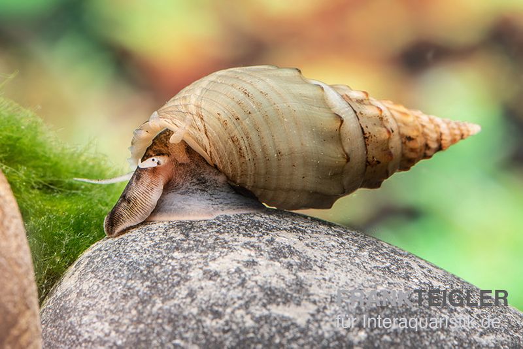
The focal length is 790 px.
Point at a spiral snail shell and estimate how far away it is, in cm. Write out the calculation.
Position in the image: (294, 136)
Opposite edges: (134, 131), (477, 131)
Span in the image = 477 - 134 = 343 px
Actual span ≈ 2.7 cm
Distance from the camera = focal length × actual span / span in the image = 790 × 2.7 / 343 = 6.2 cm
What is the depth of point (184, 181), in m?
0.064
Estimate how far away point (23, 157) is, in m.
0.073
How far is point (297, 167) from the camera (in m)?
0.062
